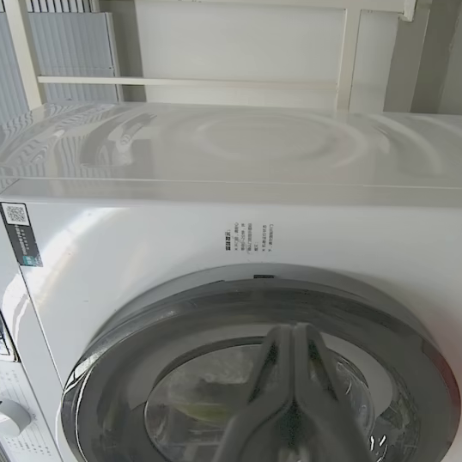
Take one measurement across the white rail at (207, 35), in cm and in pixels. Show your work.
Actual size ≈ 74.5 cm
Edge pixels: (11, 35), (357, 35)
Size in the image = 357 − 11 = 346 px
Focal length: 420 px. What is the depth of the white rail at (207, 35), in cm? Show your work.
Distance = focal length × actual size ÷ size in the image = 420 × 74.5 ÷ 346 = 90.4 cm
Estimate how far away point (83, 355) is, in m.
0.412
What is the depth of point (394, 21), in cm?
97.1
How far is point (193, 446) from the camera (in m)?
0.560
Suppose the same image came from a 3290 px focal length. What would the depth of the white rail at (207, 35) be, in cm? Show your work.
Distance = focal length × actual size ÷ size in the image = 3290 × 74.5 ÷ 346 = 708.4 cm
